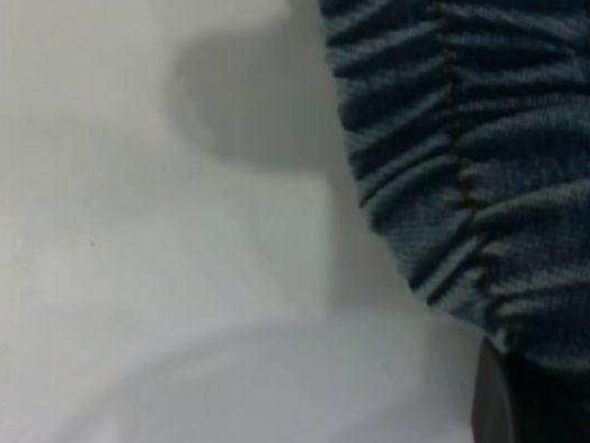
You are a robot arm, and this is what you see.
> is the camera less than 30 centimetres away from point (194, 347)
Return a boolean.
True
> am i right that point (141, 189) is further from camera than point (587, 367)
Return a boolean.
True
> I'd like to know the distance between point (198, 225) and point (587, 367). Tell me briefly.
My estimate is 7.6 centimetres.
